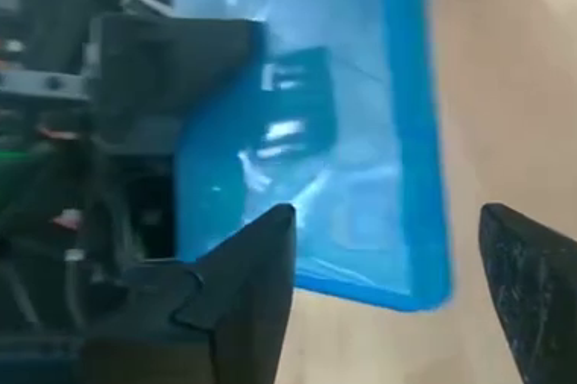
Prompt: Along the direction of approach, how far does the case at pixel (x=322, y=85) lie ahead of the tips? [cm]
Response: 4.1 centimeters

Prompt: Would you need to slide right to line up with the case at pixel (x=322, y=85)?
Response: no

